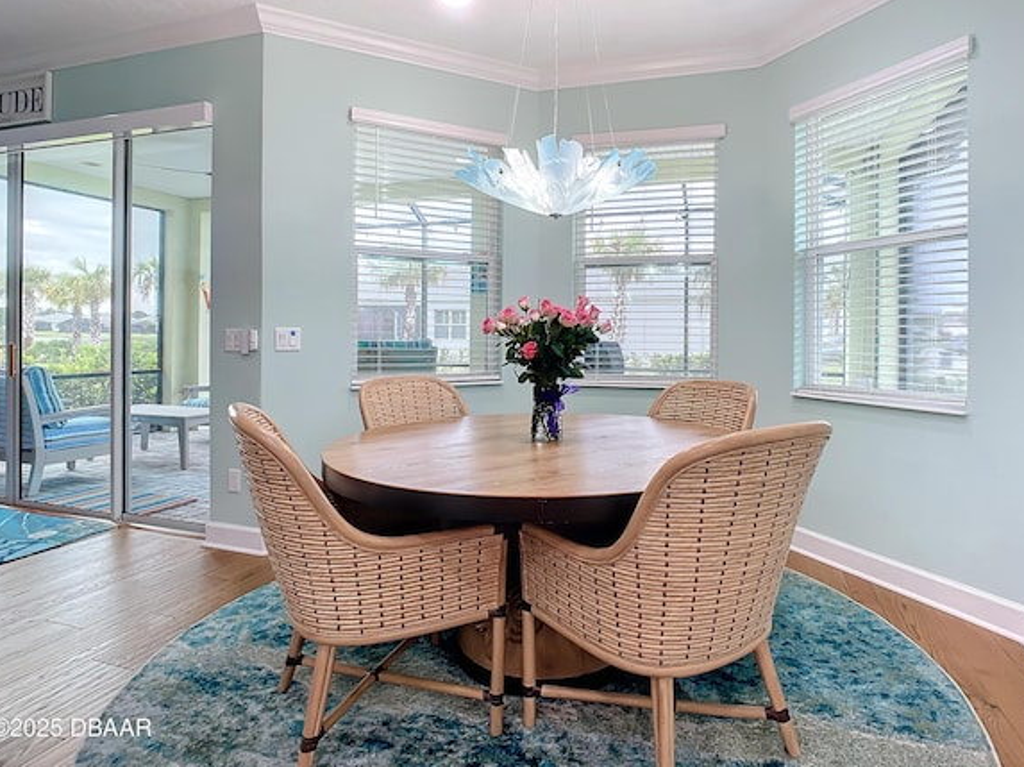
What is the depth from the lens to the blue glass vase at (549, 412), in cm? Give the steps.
Edges: (548, 383), (546, 441)
Physical span parallel to the image plane ≈ 20.5 cm
Span in the image = √((548 − 546)² + (441 − 383)²) = 58 px
Focal length ≈ 610 px
Distance = focal length × physical span ÷ span in the image = 610 × 20.5 ÷ 58 = 215.6 cm
